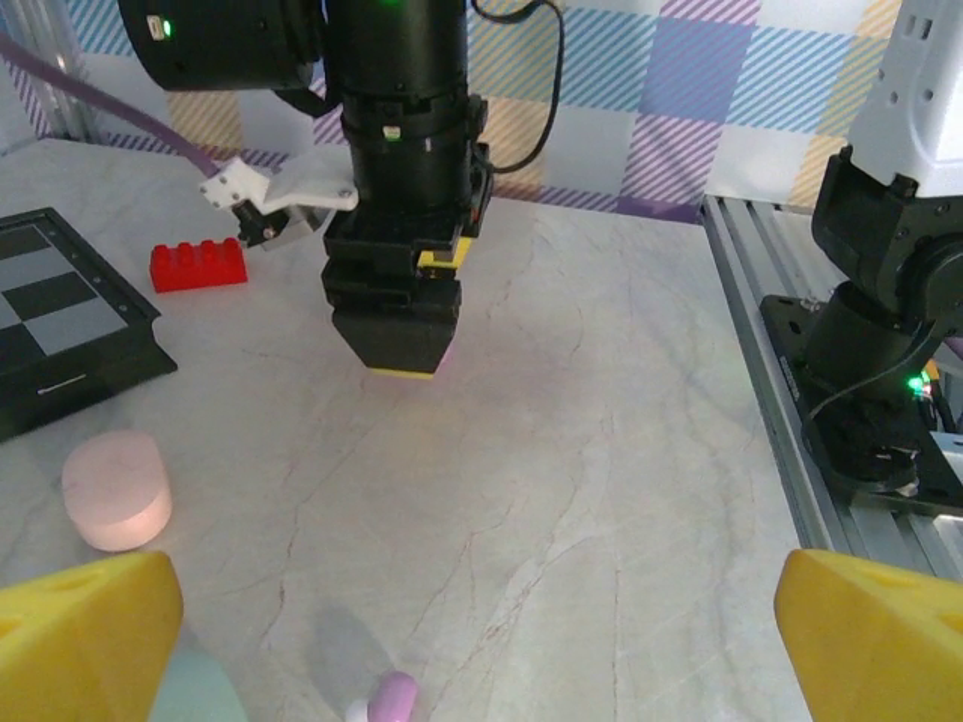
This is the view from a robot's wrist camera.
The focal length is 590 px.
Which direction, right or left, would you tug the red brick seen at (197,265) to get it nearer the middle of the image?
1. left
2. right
2
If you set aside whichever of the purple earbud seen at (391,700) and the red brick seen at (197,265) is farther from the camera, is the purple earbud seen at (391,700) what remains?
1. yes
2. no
1
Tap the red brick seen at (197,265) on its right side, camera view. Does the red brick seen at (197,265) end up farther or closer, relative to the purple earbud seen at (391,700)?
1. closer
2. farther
2
